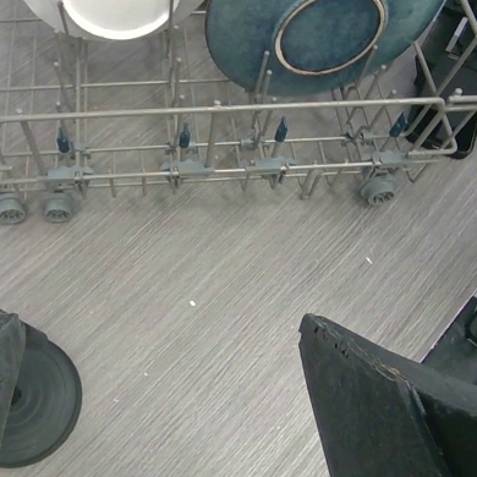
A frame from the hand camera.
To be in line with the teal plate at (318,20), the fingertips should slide 0.13 m to the right.
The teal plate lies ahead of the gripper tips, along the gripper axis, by 0.34 m.
